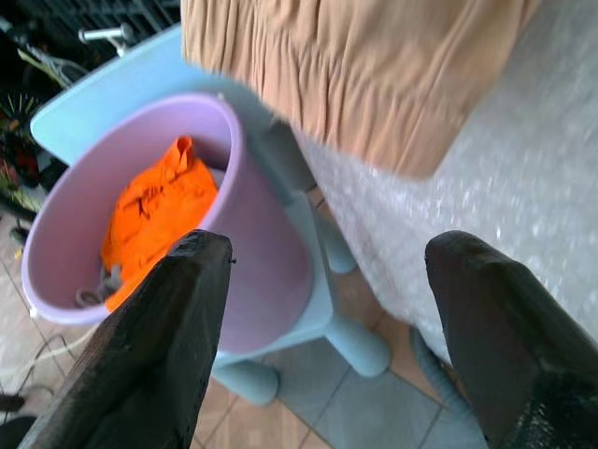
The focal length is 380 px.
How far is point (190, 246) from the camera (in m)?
0.086
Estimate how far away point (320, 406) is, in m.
0.813
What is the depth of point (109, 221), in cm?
57.2
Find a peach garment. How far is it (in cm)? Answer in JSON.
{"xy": [164, 203], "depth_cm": 49.5}
